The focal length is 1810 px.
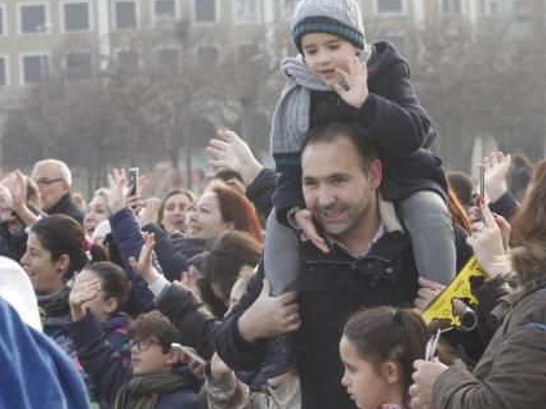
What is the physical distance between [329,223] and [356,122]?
34cm

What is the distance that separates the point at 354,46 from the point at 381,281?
775 mm

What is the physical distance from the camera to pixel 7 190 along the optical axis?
10.3 m

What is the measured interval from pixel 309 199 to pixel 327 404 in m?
0.72

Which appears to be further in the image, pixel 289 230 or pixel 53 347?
pixel 289 230

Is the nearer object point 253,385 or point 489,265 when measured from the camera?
point 489,265

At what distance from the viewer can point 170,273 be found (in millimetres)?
9730

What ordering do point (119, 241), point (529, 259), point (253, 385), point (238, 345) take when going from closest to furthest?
1. point (529, 259)
2. point (238, 345)
3. point (253, 385)
4. point (119, 241)

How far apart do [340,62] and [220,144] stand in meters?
1.78

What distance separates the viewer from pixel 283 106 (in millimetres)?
6088

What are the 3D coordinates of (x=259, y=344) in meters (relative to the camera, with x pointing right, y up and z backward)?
(-0.05, -0.47, -6.12)

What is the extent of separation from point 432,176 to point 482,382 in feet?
3.71

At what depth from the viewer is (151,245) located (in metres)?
7.80

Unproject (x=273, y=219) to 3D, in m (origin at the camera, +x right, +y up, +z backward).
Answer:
(0.00, -0.05, -6.04)

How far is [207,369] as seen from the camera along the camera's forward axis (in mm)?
7425

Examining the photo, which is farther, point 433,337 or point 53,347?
point 433,337

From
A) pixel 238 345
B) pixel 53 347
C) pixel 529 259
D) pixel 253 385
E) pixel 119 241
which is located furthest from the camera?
pixel 119 241

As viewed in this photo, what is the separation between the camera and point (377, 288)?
598 cm

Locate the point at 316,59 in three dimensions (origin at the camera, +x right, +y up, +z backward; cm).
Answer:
(14, 47, -591)

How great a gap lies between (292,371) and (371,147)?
1.16 metres

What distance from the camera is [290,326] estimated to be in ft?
19.6

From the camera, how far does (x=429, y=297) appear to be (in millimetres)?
5842

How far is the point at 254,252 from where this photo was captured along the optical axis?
826cm
